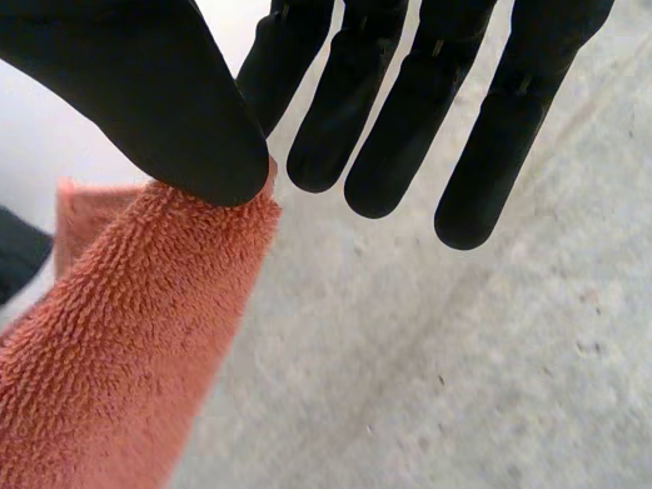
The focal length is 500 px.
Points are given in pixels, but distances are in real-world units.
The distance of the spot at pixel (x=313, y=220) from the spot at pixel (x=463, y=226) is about 664 mm.
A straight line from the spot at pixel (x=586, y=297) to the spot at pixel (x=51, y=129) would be 738 mm long.
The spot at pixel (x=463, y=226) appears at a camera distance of 120 mm.
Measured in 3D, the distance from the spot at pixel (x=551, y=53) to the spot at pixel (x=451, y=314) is 558 mm.
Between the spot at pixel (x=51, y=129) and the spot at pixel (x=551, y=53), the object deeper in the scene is the spot at pixel (x=51, y=129).
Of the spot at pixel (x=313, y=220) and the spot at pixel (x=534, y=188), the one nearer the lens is the spot at pixel (x=534, y=188).
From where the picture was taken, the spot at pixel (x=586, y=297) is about 579 mm away.
